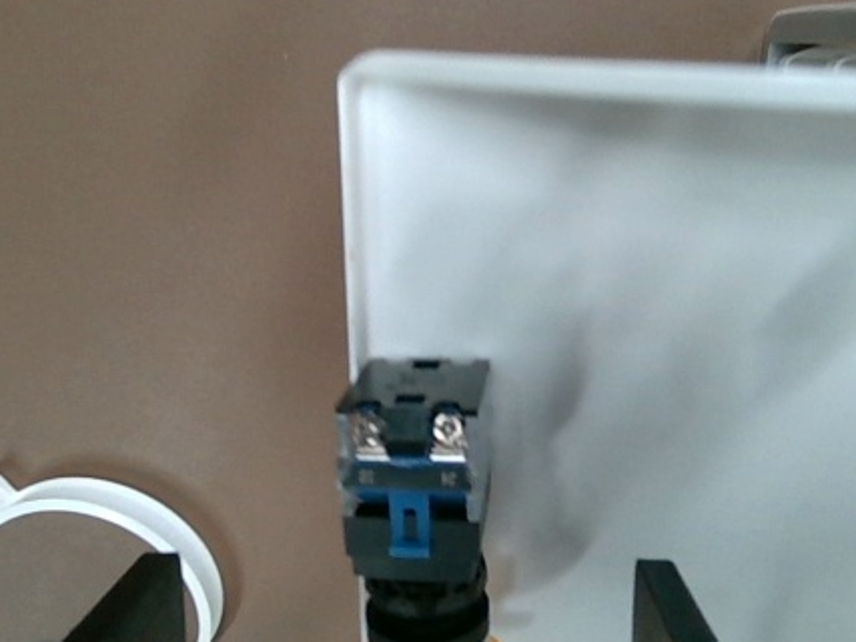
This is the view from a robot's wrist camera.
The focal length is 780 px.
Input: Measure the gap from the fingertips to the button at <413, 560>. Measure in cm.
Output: Approx. 0.5 cm
